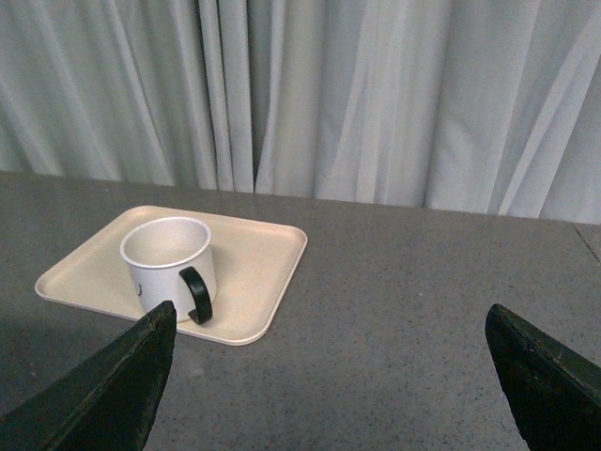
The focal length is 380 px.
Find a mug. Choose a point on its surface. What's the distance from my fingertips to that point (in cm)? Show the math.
Where the fingertips would meet: at (330, 314), depth ≈ 10.0 cm
Mug: at (167, 256), depth ≈ 45.0 cm
Ahead = object depth - fingertip depth = 45.0 - 10.0 = 35.0 cm
Right of the fingertips ≈ -16.8 cm
Down from the fingertips ≈ 0.9 cm
Total distance = √(ahead² + right² + down²) = √(35.0² + (-16.8)² + 0.9²) = 38.8 cm
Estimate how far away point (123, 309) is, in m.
0.432
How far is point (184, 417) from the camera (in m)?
0.321
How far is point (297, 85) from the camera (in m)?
0.570
